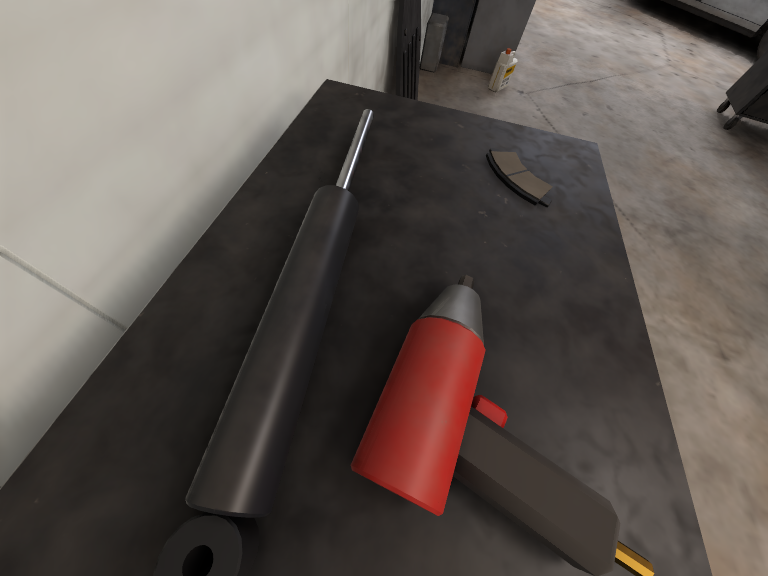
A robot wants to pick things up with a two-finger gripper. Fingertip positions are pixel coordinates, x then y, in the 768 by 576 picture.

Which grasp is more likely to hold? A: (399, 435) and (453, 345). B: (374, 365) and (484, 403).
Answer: B

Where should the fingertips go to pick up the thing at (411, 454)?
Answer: [[382, 353], [483, 400]]

